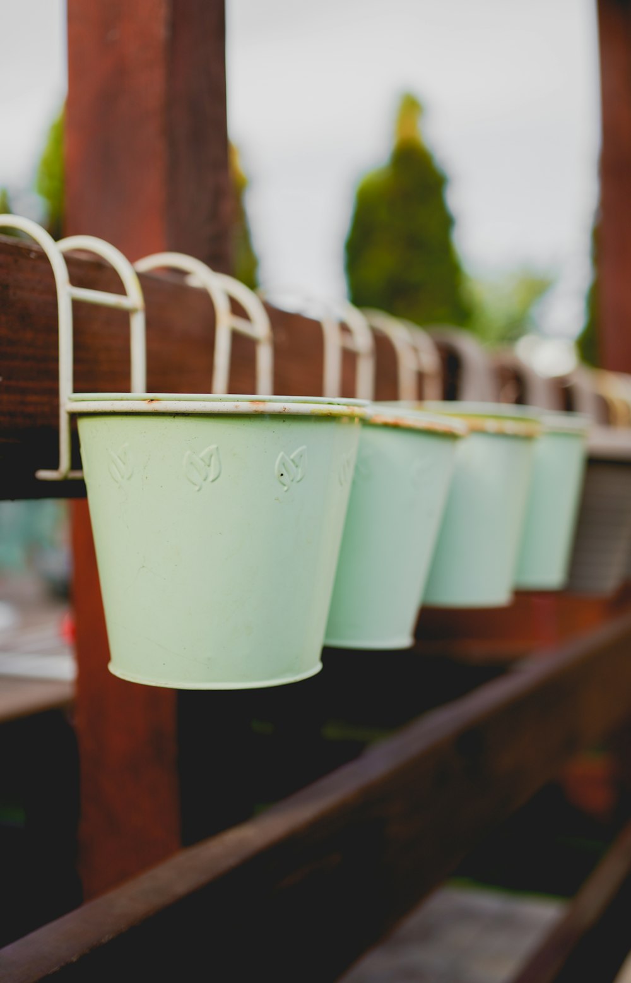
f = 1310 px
### Longest visible extent of the bucket rim at (208, 404)? I need it in meters.
0.153m

### The blurred background pot at (390, 526) is bigger or the bucket bottom rim at (213, 685) is bigger?
the blurred background pot

### How wide should I open the fingers to get around the mint green metal bucket at (216, 530)? I need it in meters.
0.154m

